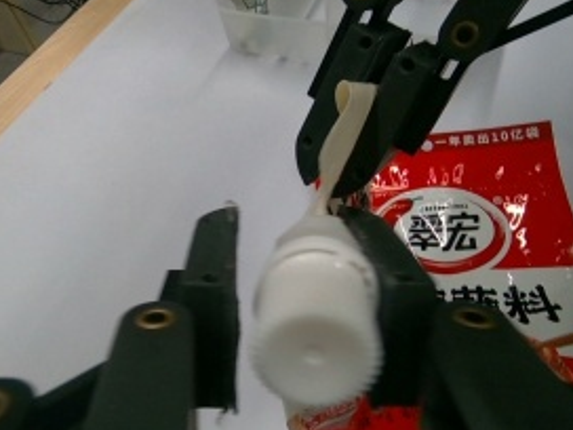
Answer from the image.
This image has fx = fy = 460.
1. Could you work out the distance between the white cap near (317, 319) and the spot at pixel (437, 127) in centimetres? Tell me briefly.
~32.8 cm
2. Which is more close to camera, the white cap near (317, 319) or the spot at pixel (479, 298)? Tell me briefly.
It's the white cap near (317, 319).
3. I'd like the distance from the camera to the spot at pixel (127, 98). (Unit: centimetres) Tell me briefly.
Estimated at 41.7 cm.
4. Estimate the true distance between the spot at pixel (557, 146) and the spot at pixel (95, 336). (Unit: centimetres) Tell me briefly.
Around 34.5 cm, point to point.
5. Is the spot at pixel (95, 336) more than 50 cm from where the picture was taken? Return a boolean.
False
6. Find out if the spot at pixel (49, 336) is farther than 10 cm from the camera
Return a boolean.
True
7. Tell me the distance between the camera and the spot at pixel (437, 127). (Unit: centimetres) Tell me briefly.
That's 36.6 cm.
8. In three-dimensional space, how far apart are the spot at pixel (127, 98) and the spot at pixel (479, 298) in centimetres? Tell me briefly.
approx 33.6 cm
